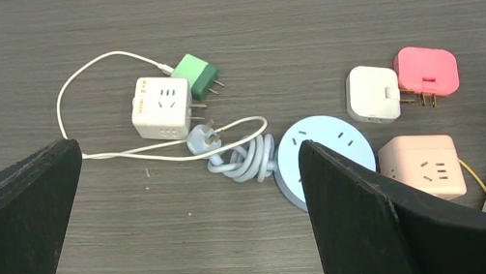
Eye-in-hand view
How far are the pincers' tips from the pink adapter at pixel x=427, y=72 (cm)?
roughly 39.5 cm
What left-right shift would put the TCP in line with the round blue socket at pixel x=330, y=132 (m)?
right: 0.145 m
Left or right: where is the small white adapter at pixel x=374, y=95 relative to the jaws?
right
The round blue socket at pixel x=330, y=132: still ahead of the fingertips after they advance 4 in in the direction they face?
yep
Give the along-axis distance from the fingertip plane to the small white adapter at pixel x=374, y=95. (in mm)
roughly 197 mm
